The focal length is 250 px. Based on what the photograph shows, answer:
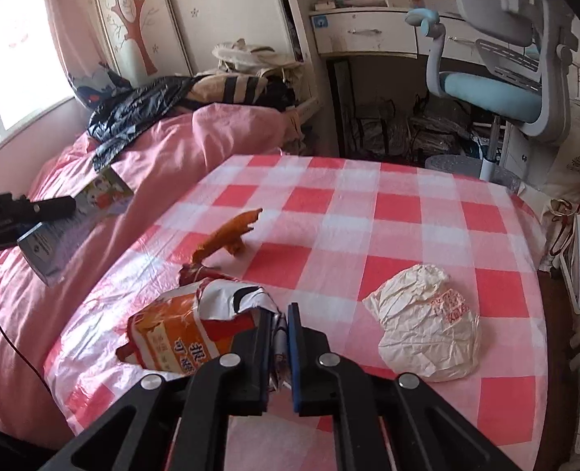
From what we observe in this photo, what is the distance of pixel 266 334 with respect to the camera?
0.297ft

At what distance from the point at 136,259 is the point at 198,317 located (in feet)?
0.77

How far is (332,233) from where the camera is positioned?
0.882 ft

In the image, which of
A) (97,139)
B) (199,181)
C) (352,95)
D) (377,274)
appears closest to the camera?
(377,274)

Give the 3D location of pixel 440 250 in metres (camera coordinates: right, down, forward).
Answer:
(0.151, 0.013, 0.221)

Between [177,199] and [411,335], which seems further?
[177,199]

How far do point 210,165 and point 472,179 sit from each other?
0.45m

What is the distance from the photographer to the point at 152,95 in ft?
2.12

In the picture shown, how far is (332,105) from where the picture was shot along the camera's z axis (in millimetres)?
1090

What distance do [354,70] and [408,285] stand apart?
1.53 m

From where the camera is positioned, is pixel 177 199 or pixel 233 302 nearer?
pixel 233 302

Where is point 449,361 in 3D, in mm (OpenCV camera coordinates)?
(110, 83, 130)

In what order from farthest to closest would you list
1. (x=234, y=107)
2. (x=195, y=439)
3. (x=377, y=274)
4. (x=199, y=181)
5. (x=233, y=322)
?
1. (x=234, y=107)
2. (x=199, y=181)
3. (x=377, y=274)
4. (x=233, y=322)
5. (x=195, y=439)

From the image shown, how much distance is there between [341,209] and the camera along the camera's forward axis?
11.62 inches

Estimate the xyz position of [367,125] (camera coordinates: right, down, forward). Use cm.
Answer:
(40.4, -57.3, 118.7)

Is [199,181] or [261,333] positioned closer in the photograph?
[261,333]

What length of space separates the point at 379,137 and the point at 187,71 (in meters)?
1.06

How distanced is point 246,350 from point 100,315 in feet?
0.85

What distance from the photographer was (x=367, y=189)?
0.32 metres

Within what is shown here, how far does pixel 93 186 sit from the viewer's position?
17.6cm

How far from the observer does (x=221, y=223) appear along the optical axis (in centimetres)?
31.9

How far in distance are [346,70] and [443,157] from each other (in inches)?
31.69

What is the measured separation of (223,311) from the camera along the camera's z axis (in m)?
0.12
